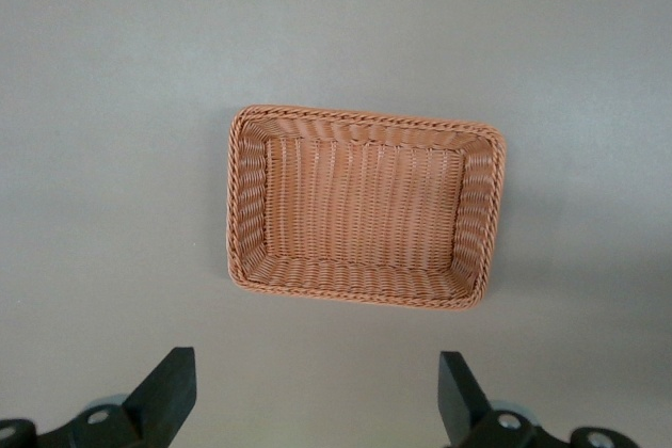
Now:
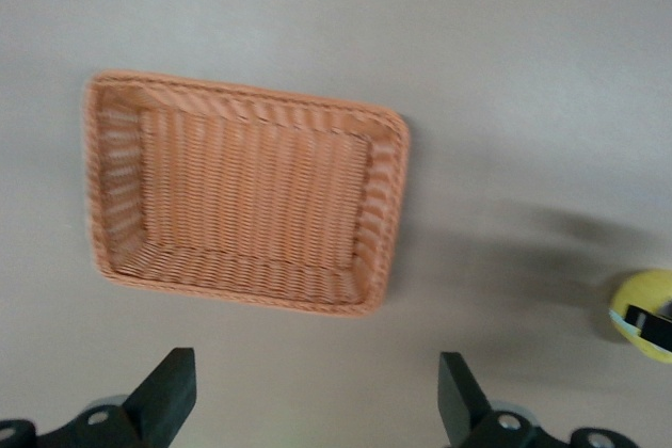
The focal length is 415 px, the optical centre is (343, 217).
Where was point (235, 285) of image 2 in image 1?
[349, 287]
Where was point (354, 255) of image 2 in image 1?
[452, 256]
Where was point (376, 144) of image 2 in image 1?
[472, 156]
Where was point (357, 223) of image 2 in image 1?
[455, 227]
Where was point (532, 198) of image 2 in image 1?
[610, 198]
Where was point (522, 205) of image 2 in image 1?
[600, 204]
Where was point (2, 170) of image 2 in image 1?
[144, 197]
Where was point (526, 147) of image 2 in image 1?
[601, 153]
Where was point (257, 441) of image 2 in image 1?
[360, 441]
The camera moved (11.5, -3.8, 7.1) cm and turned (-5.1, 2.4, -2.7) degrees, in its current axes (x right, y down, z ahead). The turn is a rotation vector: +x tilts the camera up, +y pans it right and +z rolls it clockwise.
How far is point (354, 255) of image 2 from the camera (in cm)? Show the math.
Same point in image 1: (452, 256)
Lens distortion: small
With the camera's turn undone = (452, 256) rotated by (5.1, -2.4, 2.7) degrees = (432, 223)
Parallax in x = 432 - 354 = 78 px
Pixels from centre = 432 - 343 = 89 px
Depth = (focal length * move right - pixels from centre * move ahead) / parallax = (415 * 11.5 - 89 * 7.1) / 78 = (4772.5 - 631.9) / 78 = 4140.6 / 78 = 53.1 cm
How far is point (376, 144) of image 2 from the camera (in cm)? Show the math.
Same point in image 1: (472, 156)
Lens distortion: small
With the camera's turn undone = (472, 156) rotated by (5.1, -2.4, 2.7) degrees = (459, 124)
Parallax in x = 459 - 376 = 83 px
Pixels from centre = 459 - 343 = 116 px
Depth = (focal length * move right - pixels from centre * move ahead) / parallax = (415 * 11.5 - 116 * 7.1) / 83 = (4772.5 - 823.6) / 83 = 3948.9 / 83 = 47.6 cm
